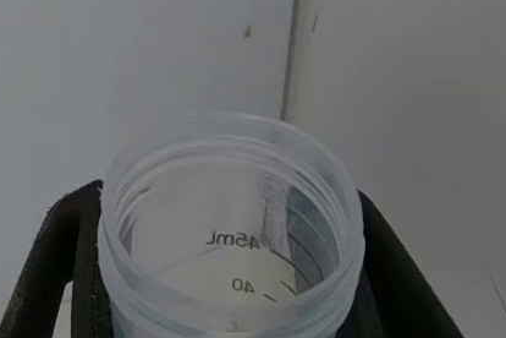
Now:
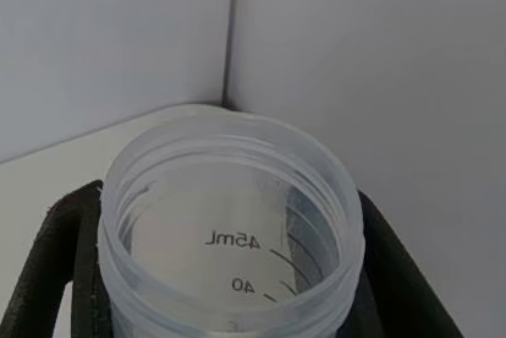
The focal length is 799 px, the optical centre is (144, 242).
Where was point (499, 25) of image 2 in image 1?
[467, 229]
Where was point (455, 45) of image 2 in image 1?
[439, 237]
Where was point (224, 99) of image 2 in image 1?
hidden
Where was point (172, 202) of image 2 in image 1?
moved
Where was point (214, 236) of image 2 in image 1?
moved
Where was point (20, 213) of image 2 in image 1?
hidden
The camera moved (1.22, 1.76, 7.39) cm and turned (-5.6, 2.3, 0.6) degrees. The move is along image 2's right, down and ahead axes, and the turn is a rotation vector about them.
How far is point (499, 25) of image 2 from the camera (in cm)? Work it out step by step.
Match in image 1: (467, 229)
Lens distortion: small
With the camera's turn undone = (467, 229) rotated by (5.6, -2.3, -0.6) degrees = (432, 148)
Disparity in y = 148 − 25 = 123 px
Pixels from centre = 148 − 242 = -94 px
Depth = (focal length × move down − pixels from centre × move ahead) / disparity = (799 × 1.76 − (-94) × 7.39) / 123 = (1406.24 − (-694.66)) / 123 = 2100.9 / 123 = 17.1 cm
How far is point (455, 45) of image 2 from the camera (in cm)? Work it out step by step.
Match in image 1: (439, 237)
Lens distortion: small
With the camera's turn undone = (439, 237) rotated by (5.6, -2.3, -0.6) degrees = (404, 156)
Disparity in y = 156 − 45 = 111 px
Pixels from centre = 156 − 242 = -86 px
Depth = (focal length × move down − pixels from centre × move ahead) / disparity = (799 × 1.76 − (-86) × 7.39) / 111 = (1406.24 − (-635.54)) / 111 = 2041.78 / 111 = 18.4 cm
